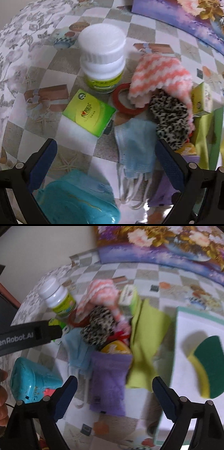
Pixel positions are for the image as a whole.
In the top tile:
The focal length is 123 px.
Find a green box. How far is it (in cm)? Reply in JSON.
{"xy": [88, 115], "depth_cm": 16.9}
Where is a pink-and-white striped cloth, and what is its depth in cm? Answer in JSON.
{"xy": [159, 76], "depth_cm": 15.9}
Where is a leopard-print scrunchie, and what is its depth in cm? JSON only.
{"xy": [171, 119], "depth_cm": 15.4}
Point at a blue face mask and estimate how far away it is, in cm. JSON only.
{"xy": [135, 148], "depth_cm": 15.9}
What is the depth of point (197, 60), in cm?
22.7
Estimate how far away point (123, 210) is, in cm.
15.0
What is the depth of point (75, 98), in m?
0.18
